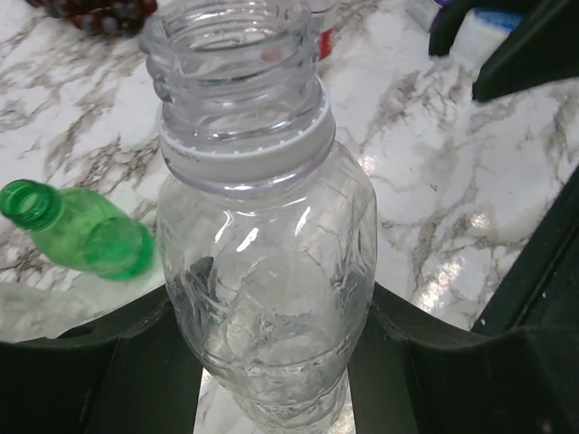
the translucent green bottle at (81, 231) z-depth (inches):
9.5
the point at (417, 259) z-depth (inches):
14.1
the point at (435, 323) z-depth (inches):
3.2
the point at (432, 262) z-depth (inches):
14.1
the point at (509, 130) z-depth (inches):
15.9
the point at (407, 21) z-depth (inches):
17.8
